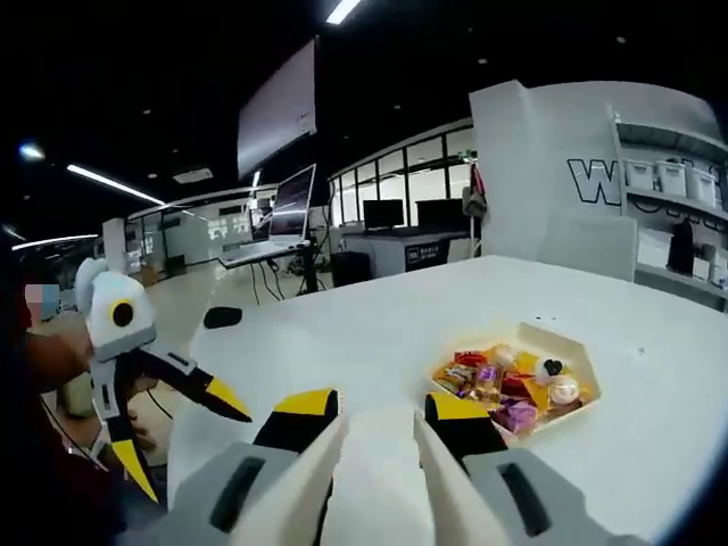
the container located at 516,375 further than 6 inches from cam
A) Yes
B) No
A
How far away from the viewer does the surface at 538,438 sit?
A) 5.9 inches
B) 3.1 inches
A
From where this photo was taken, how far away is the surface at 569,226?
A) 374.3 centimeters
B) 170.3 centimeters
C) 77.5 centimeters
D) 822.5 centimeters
B
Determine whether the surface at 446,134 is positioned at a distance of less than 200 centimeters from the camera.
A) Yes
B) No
B
